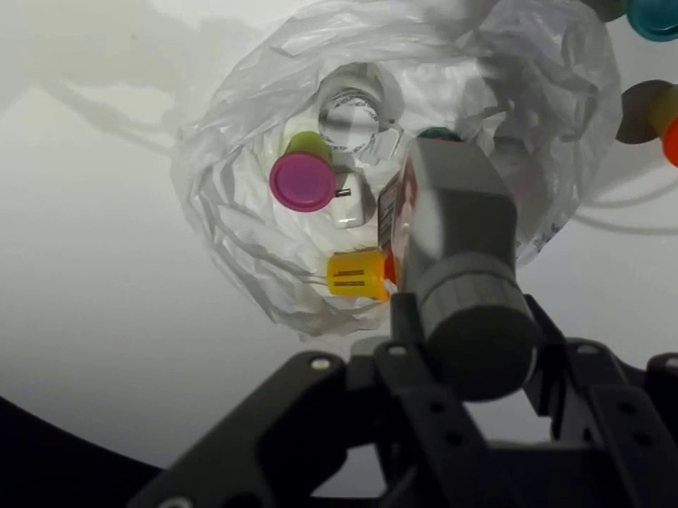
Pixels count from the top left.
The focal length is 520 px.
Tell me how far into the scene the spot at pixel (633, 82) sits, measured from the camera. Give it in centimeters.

38.5

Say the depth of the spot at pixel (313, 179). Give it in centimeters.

39.8

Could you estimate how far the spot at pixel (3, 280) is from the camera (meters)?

0.573

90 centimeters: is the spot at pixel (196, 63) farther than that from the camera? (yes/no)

No.

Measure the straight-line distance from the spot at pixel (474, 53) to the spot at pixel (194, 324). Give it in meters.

0.414

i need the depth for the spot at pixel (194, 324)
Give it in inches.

23.5

